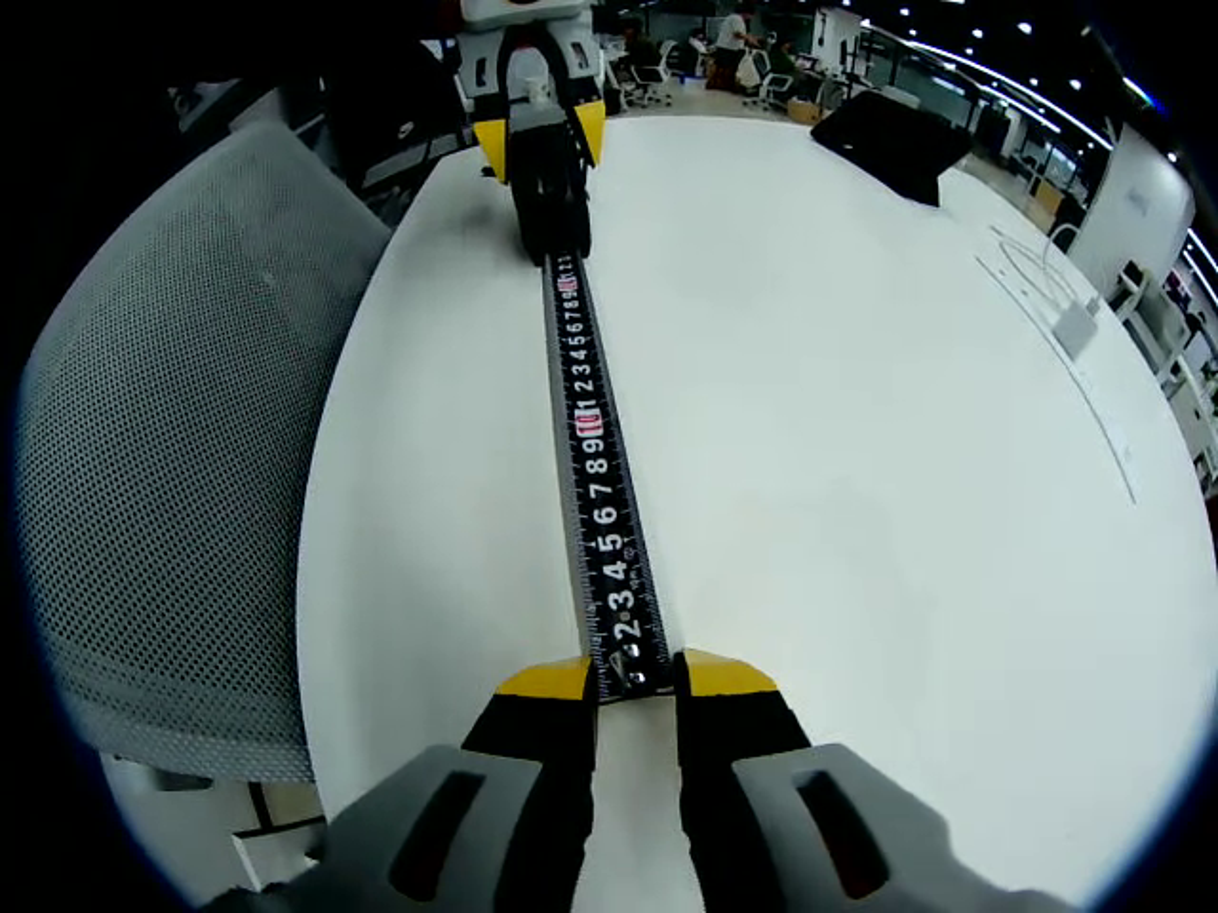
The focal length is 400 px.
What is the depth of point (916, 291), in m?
0.22
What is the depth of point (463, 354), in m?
0.20
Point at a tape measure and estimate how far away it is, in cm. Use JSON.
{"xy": [611, 571], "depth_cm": 13.5}
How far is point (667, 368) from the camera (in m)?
0.19
